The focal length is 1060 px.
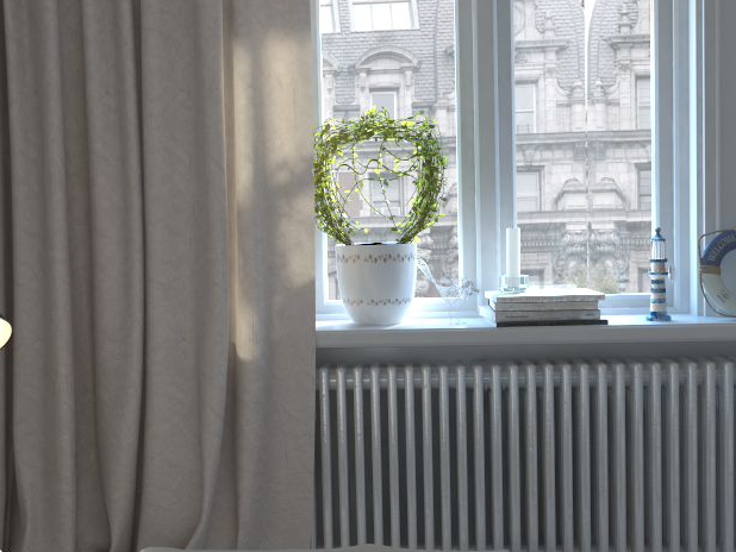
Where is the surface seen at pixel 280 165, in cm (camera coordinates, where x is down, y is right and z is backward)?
(-27, -22, -259)

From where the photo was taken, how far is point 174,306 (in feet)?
8.41

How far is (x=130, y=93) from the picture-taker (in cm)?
254

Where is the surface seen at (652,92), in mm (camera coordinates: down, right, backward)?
(-491, 755, -2892)

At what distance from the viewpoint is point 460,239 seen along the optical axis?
114 inches

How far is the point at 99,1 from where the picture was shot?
257 centimetres

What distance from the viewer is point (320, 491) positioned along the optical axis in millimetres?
2850

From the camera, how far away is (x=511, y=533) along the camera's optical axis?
2.71 m

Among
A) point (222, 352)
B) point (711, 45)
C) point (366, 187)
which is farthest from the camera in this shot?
point (366, 187)

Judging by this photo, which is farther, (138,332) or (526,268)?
(526,268)

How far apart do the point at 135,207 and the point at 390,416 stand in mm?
828

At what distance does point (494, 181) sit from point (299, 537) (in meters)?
1.07

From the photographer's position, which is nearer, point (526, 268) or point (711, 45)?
point (711, 45)

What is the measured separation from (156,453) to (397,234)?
0.89m

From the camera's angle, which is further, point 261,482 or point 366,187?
point 366,187

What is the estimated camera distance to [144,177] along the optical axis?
8.37 feet

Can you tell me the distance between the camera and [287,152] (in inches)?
102

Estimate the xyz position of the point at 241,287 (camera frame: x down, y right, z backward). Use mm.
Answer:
(28, -309, -2557)

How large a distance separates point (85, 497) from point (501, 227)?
1309 mm

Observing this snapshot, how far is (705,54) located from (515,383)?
964 mm

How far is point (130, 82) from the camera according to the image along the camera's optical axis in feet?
8.34

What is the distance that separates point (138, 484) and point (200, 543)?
0.78ft

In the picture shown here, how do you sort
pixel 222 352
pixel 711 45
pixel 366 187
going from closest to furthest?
pixel 222 352, pixel 711 45, pixel 366 187
